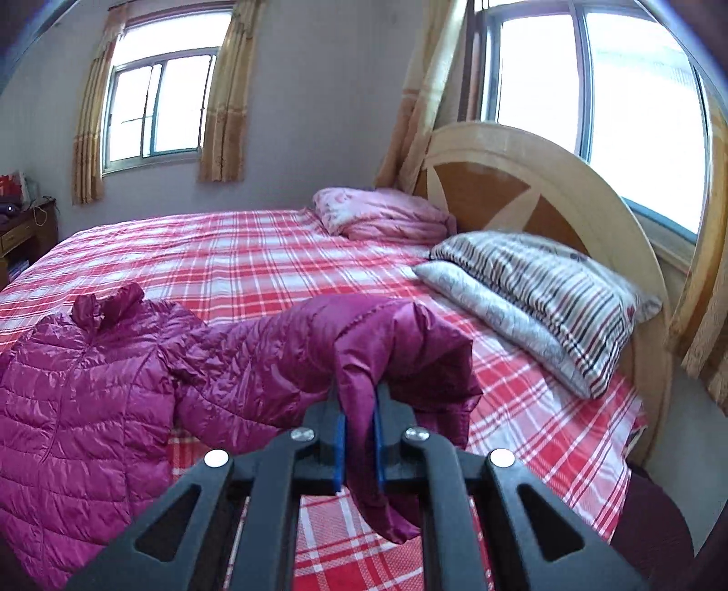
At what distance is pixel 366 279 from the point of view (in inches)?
26.70

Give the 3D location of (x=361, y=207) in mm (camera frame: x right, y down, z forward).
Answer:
(30, -389, 1018)

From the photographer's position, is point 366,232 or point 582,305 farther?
point 366,232

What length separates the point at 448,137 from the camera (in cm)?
107.4

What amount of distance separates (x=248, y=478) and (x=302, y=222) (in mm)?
1166

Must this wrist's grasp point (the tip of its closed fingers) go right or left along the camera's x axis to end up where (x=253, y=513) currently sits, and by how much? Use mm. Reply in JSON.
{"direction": "left", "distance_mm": 23}

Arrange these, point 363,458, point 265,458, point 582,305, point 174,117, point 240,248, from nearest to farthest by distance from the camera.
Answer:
1. point 265,458
2. point 363,458
3. point 582,305
4. point 240,248
5. point 174,117

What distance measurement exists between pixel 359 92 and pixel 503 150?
160.8 cm

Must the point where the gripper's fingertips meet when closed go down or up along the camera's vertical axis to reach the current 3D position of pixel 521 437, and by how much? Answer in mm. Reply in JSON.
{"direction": "down", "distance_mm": 131}

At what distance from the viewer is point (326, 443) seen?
0.237 feet

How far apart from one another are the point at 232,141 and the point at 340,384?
2.159 meters

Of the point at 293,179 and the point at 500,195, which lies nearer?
the point at 500,195

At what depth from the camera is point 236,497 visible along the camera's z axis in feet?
0.198

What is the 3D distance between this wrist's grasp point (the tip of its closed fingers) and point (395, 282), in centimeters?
56.8

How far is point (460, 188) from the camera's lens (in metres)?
1.070

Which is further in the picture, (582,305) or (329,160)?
(329,160)

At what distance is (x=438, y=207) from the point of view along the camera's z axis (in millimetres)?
1218

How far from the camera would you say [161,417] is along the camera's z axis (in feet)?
0.729

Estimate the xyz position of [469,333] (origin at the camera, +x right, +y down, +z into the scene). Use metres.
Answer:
(0.221, 0.045, 0.506)

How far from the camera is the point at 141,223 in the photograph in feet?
3.429

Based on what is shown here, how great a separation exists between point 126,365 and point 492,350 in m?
0.565

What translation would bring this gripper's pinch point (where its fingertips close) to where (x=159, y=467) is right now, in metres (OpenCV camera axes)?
(-0.189, 0.116, 0.061)

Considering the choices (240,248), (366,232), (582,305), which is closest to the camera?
(582,305)

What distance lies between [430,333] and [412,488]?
0.208 feet

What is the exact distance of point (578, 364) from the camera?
0.356m

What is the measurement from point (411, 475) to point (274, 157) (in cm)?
225.7

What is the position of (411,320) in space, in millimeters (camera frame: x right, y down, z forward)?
(23, 4, 112)
